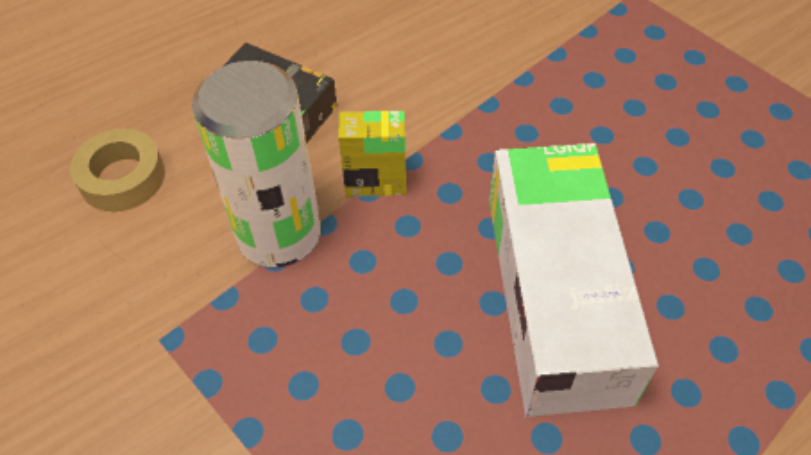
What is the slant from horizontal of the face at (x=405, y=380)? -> 0 deg
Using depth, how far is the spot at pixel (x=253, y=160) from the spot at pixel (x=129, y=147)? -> 17 cm
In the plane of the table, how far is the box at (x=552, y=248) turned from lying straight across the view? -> 86 deg
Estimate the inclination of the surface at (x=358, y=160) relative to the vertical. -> 0 deg
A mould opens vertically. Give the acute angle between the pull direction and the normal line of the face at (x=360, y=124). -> 0 deg
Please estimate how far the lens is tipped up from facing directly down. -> 33 deg
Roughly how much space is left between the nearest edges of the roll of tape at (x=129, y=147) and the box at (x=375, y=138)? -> 12 cm
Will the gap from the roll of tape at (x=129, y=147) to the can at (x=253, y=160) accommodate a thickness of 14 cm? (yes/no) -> no
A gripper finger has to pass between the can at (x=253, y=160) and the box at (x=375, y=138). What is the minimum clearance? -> 2 cm
